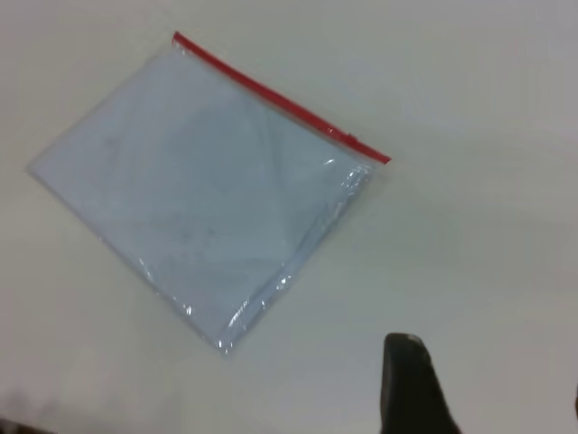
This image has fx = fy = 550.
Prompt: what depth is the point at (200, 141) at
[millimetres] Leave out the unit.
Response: 576

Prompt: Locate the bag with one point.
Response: (198, 191)

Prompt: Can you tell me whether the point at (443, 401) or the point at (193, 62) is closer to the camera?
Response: point at (443, 401)

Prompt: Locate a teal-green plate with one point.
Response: Not found.

